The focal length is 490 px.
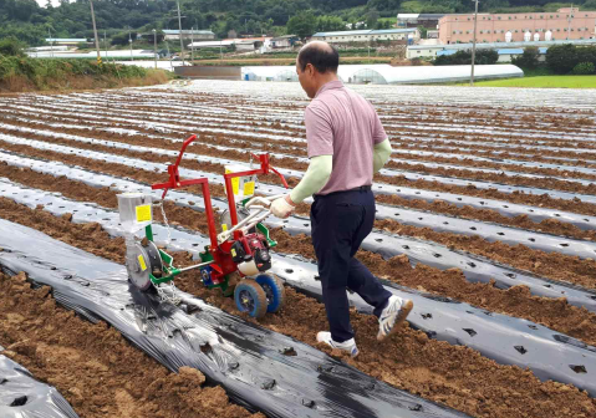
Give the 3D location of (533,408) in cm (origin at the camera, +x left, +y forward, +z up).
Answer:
(-104, 212, -88)

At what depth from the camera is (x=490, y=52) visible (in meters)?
38.9

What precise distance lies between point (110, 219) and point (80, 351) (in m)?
2.16

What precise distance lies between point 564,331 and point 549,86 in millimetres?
25248

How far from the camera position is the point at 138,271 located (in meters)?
3.16

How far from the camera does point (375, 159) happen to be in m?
2.54

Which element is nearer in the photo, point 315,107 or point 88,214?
point 315,107

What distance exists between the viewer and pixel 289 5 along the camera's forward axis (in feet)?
211

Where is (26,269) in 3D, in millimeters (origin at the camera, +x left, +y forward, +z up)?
(1890, 3491, -422)

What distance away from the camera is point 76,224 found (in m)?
4.57

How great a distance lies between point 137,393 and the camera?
91.4 inches

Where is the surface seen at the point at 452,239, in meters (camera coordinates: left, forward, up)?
(-1.29, 4.05, -0.25)

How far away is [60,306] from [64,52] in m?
59.9

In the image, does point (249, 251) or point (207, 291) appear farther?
point (207, 291)

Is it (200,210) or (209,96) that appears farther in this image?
(209,96)

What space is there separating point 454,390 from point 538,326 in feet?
2.50

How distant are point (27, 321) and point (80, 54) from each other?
5990 cm

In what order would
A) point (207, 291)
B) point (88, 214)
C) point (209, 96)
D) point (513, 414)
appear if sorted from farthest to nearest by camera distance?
point (209, 96)
point (88, 214)
point (207, 291)
point (513, 414)

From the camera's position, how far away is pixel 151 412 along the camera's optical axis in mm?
2197

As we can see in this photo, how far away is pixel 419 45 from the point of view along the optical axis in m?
49.6

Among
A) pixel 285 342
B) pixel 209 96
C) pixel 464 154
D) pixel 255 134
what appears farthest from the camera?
pixel 209 96

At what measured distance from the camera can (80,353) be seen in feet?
8.68

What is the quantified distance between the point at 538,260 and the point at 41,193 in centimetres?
500
